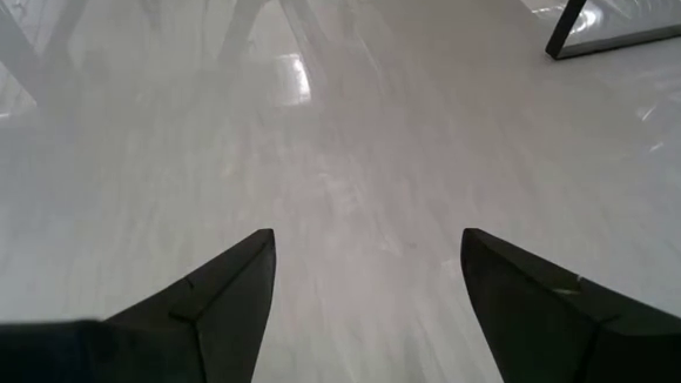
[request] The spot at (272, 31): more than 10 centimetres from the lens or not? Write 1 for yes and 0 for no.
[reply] 1
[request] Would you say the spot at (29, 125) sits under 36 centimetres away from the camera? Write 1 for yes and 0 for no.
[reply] 1
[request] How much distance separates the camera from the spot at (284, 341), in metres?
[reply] 0.151 metres.
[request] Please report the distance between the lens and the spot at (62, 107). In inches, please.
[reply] Maybe 8.9 inches.
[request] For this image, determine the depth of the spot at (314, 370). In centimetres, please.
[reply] It's roughly 14.5 centimetres from the lens.
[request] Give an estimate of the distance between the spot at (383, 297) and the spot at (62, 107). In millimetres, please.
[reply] They're about 221 millimetres apart.
